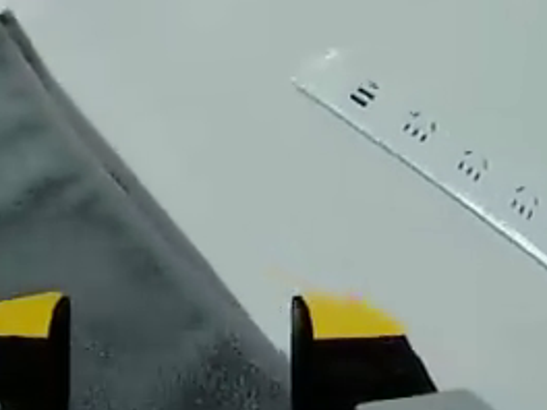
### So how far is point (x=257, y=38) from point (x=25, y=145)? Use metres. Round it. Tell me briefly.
0.18m or so.

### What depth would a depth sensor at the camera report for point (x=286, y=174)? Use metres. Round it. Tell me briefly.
The camera is 0.23m from point (x=286, y=174).

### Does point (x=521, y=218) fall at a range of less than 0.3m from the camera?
Yes

